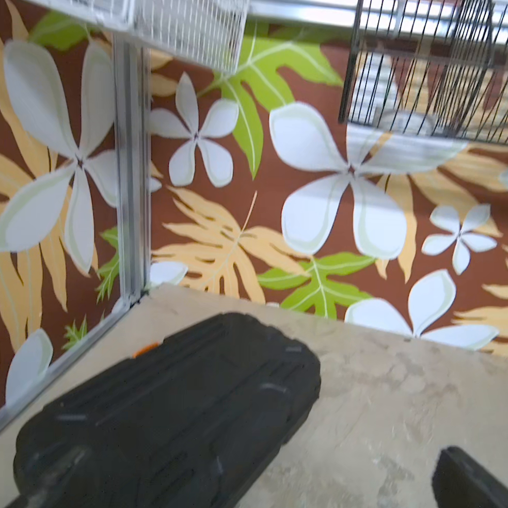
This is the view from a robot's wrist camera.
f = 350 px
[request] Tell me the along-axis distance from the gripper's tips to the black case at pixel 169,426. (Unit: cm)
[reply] roughly 11.4 cm
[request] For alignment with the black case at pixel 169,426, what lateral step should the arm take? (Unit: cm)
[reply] 7.0 cm to the left
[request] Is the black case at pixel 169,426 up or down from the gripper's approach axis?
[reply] down
